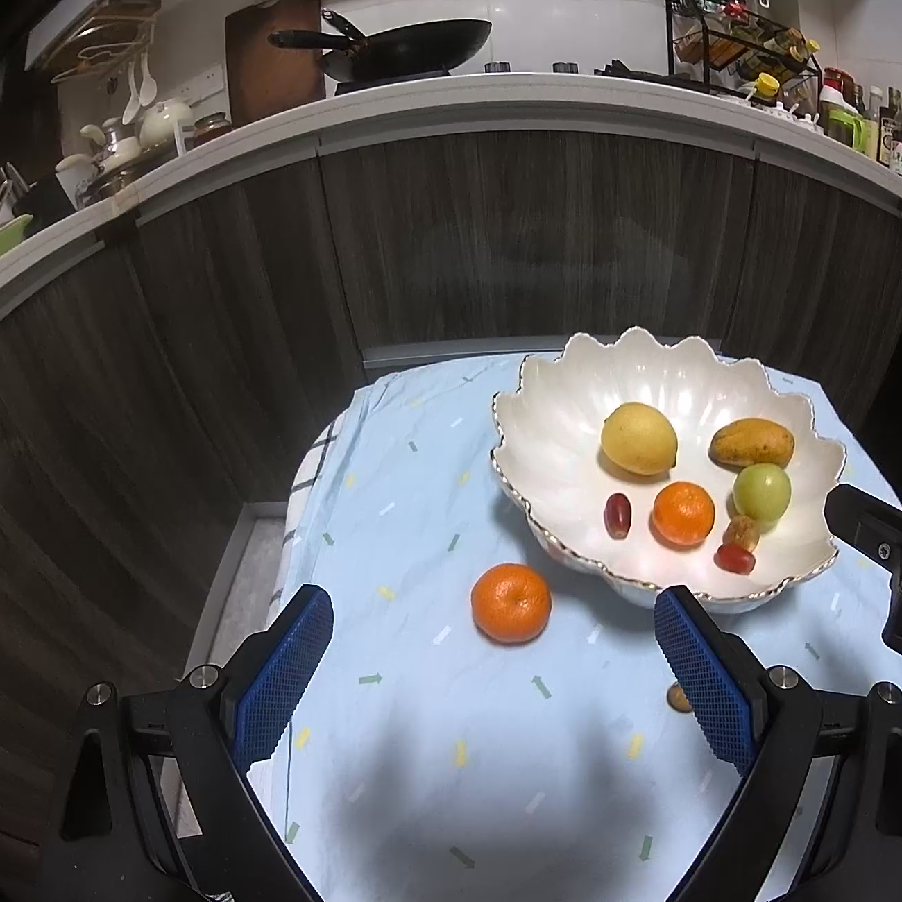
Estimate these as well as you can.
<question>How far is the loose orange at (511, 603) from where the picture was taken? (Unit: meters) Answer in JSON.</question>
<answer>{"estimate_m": 0.233}</answer>
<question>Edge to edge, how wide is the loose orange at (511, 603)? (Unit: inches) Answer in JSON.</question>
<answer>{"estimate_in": 1.9}</answer>
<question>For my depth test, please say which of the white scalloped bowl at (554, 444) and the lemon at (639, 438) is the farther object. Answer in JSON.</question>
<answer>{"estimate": "white scalloped bowl"}</answer>
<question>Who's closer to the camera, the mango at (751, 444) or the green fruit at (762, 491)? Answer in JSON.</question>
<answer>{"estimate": "green fruit"}</answer>
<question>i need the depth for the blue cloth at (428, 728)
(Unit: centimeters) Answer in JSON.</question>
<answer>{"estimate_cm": 20.9}</answer>
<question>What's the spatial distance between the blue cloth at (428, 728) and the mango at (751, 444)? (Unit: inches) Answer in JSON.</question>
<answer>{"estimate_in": 12.5}</answer>
